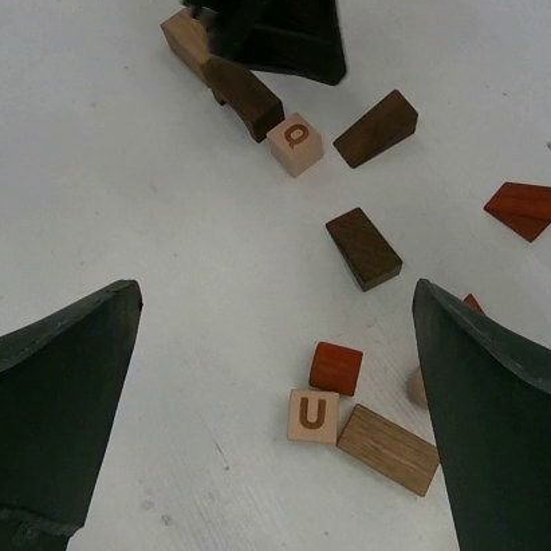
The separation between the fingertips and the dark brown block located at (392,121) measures 28 centimetres.
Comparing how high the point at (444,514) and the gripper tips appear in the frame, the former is lower.
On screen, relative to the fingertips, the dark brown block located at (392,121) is higher.
